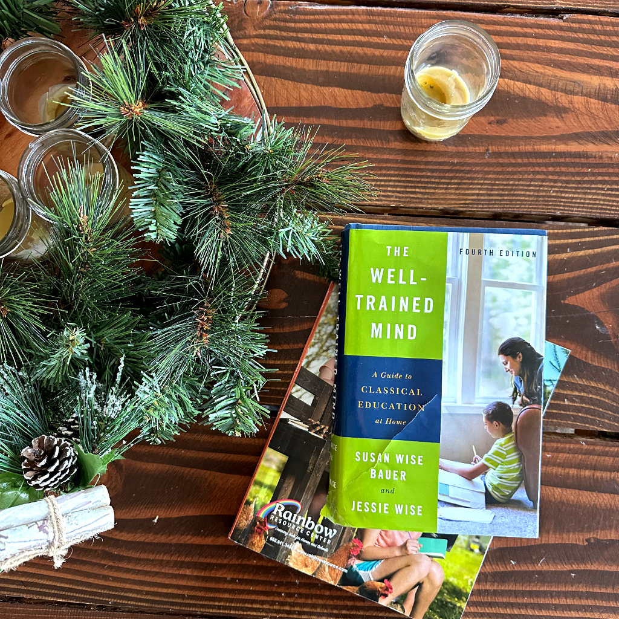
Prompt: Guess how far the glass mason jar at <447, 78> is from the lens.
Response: 59.3 cm

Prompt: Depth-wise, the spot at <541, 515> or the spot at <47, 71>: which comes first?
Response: the spot at <47, 71>

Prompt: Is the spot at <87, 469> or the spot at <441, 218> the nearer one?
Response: the spot at <87, 469>

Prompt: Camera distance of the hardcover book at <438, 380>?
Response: 59.0 cm

